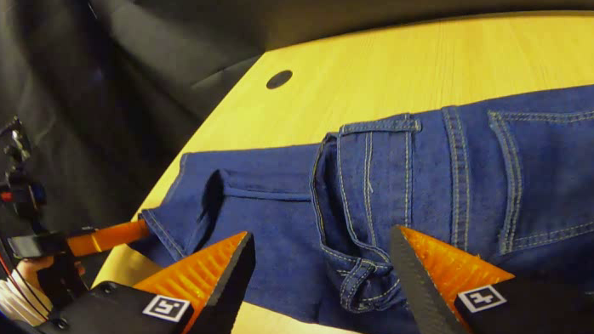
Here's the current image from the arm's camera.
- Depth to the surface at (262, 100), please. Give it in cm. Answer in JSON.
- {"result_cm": 47.3}
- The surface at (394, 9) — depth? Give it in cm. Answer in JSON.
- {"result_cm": 36.0}
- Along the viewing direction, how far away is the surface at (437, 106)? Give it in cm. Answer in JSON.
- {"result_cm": 27.4}
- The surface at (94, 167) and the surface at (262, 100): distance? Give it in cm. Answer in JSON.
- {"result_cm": 54.9}
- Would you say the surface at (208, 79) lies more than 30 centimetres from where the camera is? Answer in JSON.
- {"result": true}
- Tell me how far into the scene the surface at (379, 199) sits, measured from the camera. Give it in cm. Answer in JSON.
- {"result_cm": 20.5}
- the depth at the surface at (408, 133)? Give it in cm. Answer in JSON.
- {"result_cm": 21.3}
